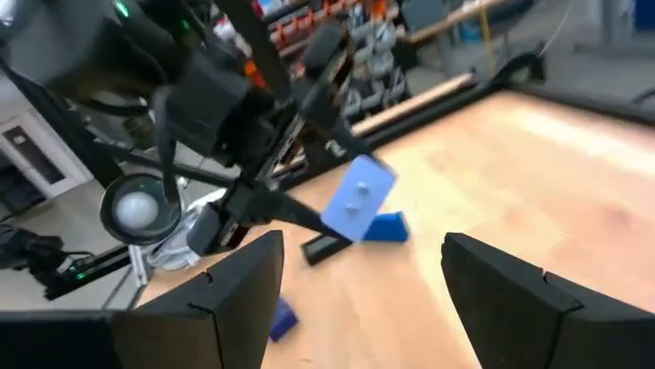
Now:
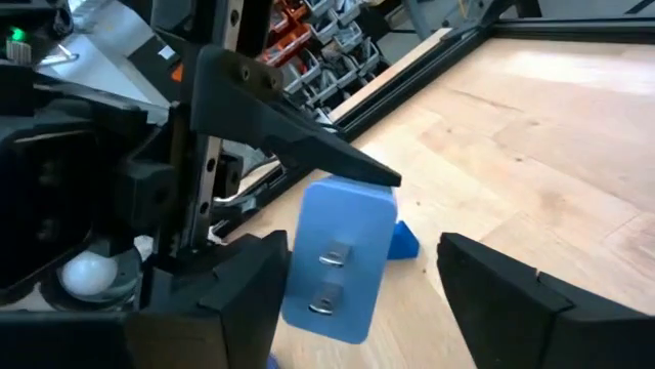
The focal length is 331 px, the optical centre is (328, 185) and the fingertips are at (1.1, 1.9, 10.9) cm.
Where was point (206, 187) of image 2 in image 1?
[283, 151]
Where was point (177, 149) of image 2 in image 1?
[282, 122]
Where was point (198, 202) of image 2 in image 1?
[275, 157]
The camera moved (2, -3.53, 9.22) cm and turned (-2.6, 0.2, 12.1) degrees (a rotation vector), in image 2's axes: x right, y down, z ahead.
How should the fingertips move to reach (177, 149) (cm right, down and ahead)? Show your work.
Same point in image 1: (282, 122)
Lens distortion: small
With the camera's turn undone = (282, 122) rotated by (2.6, -0.2, -12.1) degrees = (267, 118)
Parallax in x = 267 - 177 = 90 px
Pixels from centre = 267 - 328 = -61 px
Depth = (focal length × move right - pixels from centre × move ahead) / parallax = (331 × 2 - (-61) × 9.22) / 90 = (662 - (-562.42)) / 90 = 1224.42 / 90 = 13.6 cm
Right of the camera = (x - centre x) × depth / focal length = (177 - 328) × 13.6 / 331 = -6.2 cm
Down from the camera = (y - centre y) × depth / focal length = (149 - 185) × 13.6 / 331 = -1.5 cm
Offset = (right, down, depth) - fingertips = (-6.2, -1.5, 13.6) - (1.1, 1.9, 10.9) = (-7.3, -3.4, 2.7) cm
Between the fingers? no
